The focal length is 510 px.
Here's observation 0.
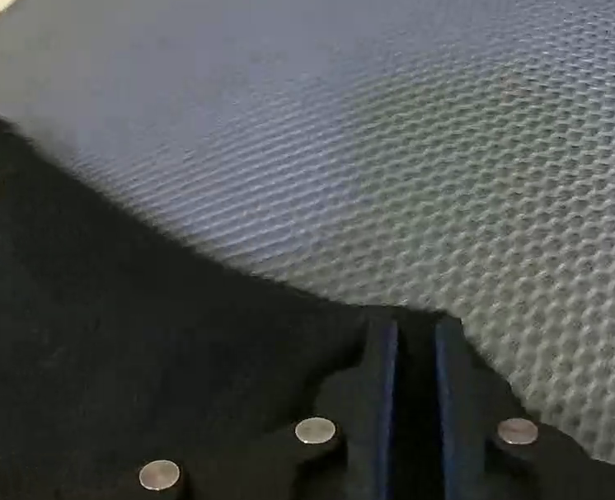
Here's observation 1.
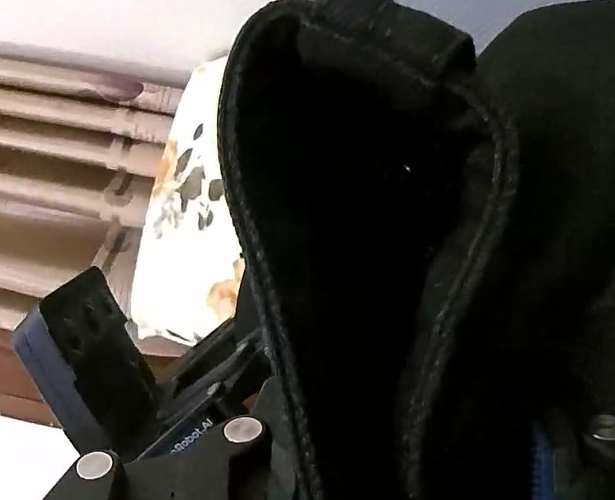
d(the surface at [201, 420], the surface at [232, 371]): 3.0 cm.
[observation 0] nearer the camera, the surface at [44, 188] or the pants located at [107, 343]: The pants located at [107, 343].
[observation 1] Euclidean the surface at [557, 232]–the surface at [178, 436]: 18.4 cm.
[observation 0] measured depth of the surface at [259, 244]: 18.1 cm.
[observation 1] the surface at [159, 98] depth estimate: 126.7 cm.
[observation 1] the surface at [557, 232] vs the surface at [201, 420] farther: The surface at [201, 420].
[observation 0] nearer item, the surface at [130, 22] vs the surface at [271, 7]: The surface at [271, 7].
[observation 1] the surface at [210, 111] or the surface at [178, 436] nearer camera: The surface at [178, 436].
